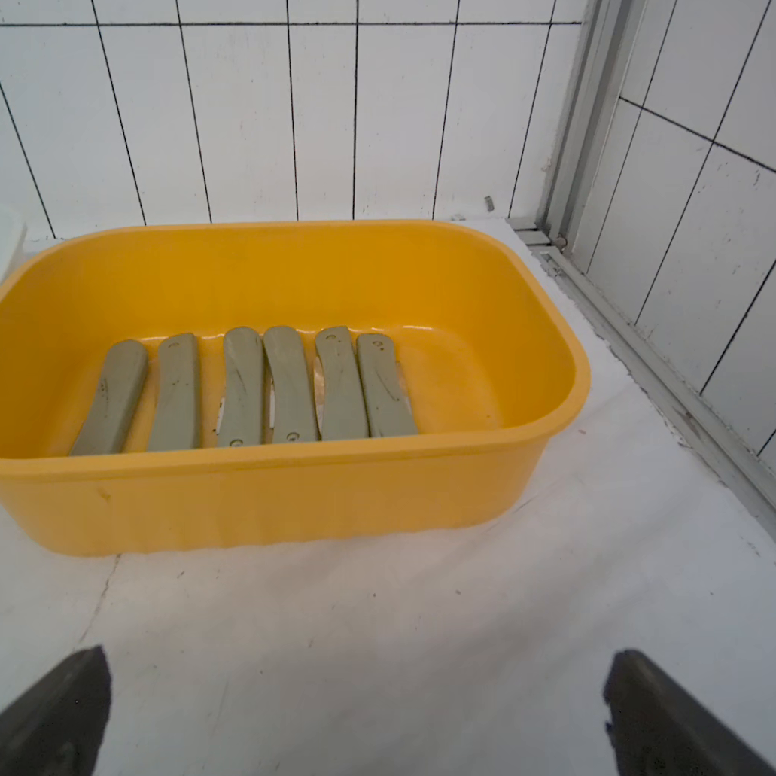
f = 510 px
From the wrist camera view, is the olive-grey knives on the gripper's left side?
Answer:
Yes.
Looking at the image, is the yellow box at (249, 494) situated on the gripper's left or right?
Answer:
Left, as far as I can tell.
Measured only along the gripper's pointing direction, how far away from the fingertips is the yellow box?
Answer:
0.079 meters from the fingertips.
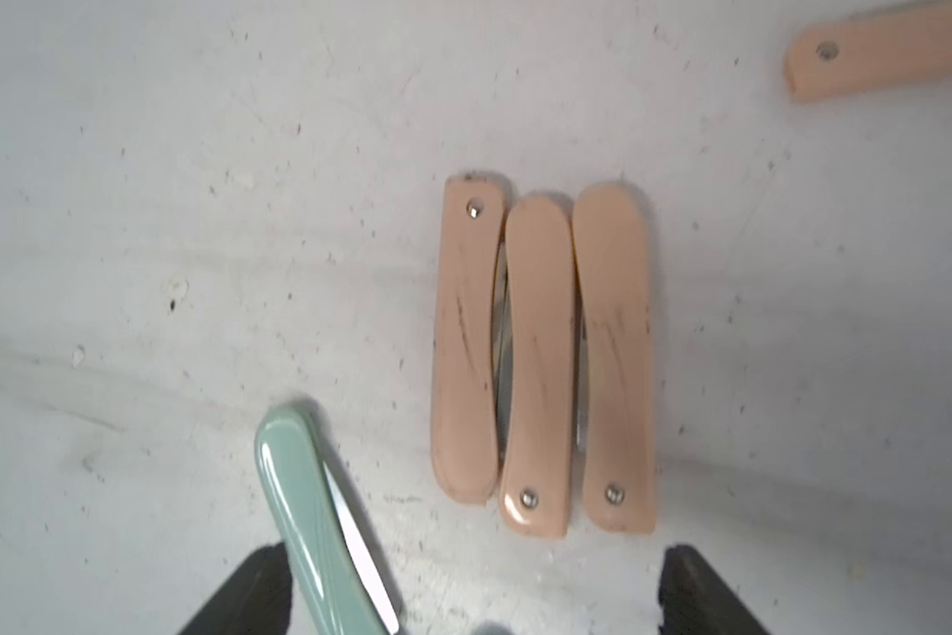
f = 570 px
From the wrist camera view, is the mint-green knife at (331, 537) on the gripper's left side?
Answer:
Yes.
Measured only along the gripper's pointing direction, how far away from the fingertips is the mint-green knife at (331, 537)?
Answer:
0.064 meters from the fingertips.
